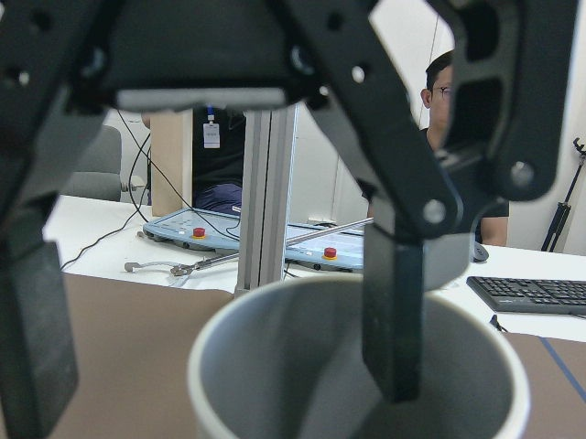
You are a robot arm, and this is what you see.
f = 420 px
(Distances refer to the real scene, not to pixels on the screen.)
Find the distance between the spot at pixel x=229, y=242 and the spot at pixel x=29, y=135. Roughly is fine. About 95 cm, straight-line.
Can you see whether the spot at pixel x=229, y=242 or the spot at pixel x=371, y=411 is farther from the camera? I think the spot at pixel x=229, y=242.
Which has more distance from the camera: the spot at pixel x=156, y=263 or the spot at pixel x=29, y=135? The spot at pixel x=156, y=263 is further.
